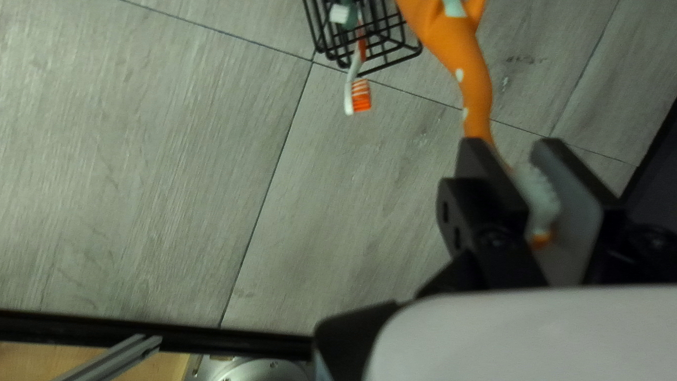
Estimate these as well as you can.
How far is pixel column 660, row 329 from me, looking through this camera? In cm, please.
8.1
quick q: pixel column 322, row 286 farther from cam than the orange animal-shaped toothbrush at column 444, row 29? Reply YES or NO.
YES
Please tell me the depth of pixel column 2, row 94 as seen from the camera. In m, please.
0.393
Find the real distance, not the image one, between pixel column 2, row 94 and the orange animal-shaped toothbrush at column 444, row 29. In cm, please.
37.2
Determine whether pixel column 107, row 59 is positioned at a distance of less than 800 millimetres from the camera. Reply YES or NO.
YES
